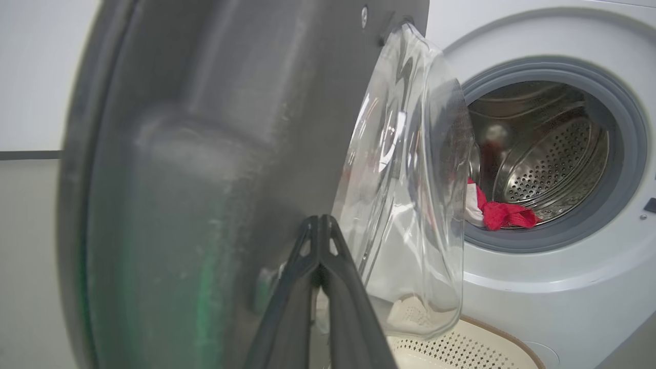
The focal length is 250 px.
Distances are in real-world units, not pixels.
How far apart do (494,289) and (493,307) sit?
0.143 ft

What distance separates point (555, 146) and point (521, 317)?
440 millimetres

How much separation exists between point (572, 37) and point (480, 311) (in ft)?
1.661

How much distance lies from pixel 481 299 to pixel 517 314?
67 millimetres

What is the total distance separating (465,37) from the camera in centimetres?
38.2

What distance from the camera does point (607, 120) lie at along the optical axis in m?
0.339

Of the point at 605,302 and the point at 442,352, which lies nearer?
the point at 605,302

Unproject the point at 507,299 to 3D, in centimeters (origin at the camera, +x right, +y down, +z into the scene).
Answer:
(35.3, 20.2, 48.2)

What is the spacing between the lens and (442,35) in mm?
399

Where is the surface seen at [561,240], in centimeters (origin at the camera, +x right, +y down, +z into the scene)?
(40.4, 7.5, 41.9)

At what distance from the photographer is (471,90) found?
1.326 ft

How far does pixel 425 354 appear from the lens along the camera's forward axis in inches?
22.38

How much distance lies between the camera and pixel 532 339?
482mm

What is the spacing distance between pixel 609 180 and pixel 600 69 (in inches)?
6.89

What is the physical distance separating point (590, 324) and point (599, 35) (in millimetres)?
465

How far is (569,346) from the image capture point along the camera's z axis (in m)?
0.444

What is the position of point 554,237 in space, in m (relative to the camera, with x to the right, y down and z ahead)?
(0.397, 0.071, 0.426)

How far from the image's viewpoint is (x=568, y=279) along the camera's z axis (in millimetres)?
425

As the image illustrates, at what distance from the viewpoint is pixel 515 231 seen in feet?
1.581

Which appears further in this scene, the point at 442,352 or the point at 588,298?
the point at 442,352
